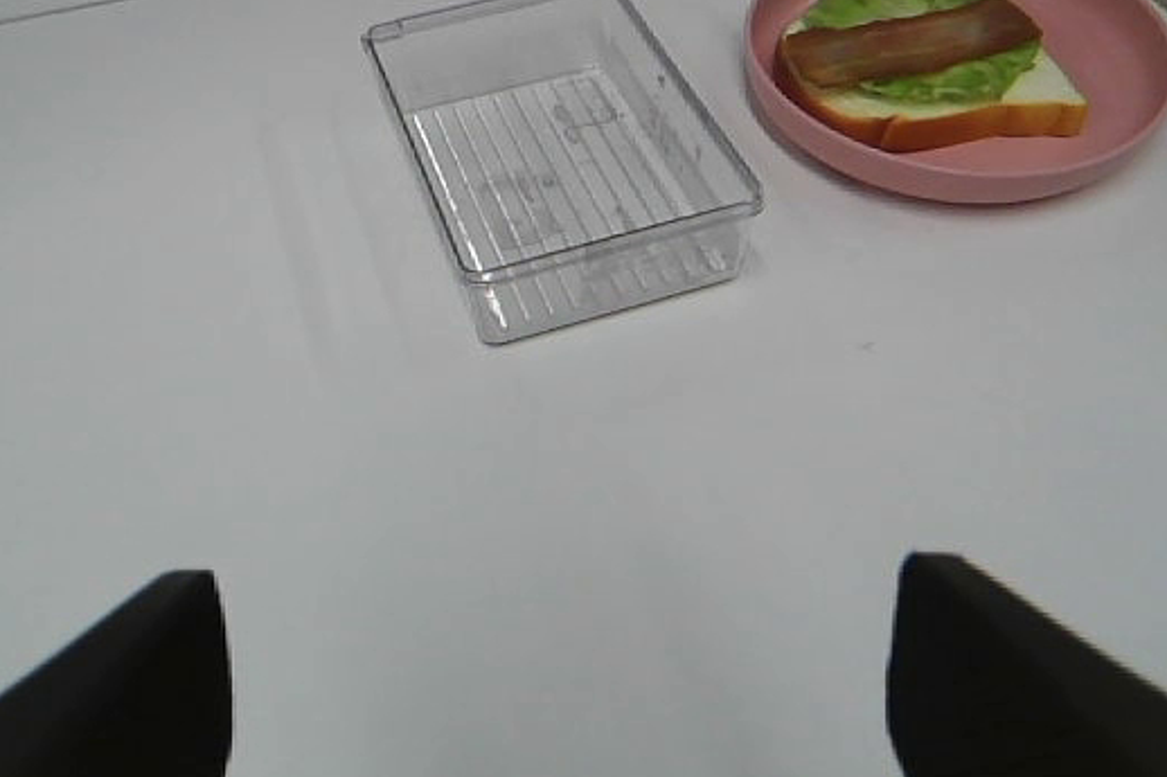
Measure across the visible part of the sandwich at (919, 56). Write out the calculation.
Physical size ≈ 13.4 cm
Edge pixels: (778, 56), (1048, 56)
Size in the image = 1048 − 778 = 270 px
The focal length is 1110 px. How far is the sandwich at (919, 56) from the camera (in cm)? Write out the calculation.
Depth = focal length × physical size ÷ size in the image = 1110 × 13.4 ÷ 270 = 55.1 cm
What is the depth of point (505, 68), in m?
0.591
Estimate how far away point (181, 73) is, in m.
0.614
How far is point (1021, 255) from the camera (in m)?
0.501
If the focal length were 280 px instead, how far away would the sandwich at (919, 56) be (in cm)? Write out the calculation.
Depth = focal length × physical size ÷ size in the image = 280 × 13.4 ÷ 270 = 13.9 cm
